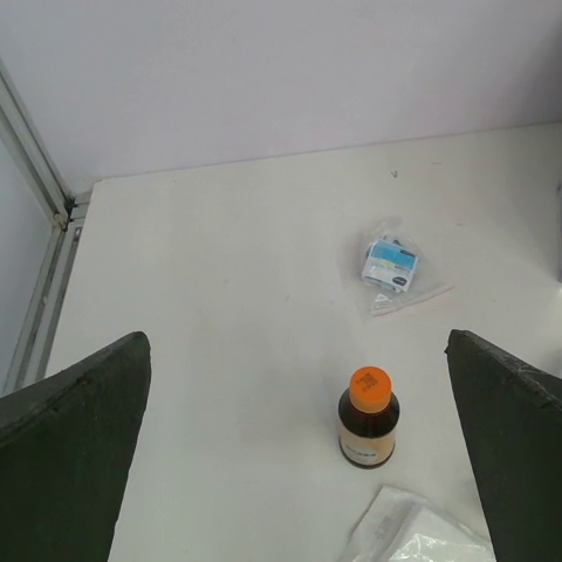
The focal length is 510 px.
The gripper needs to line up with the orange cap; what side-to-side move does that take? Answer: 4.5 cm right.
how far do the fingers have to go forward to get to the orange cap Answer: 8.5 cm.
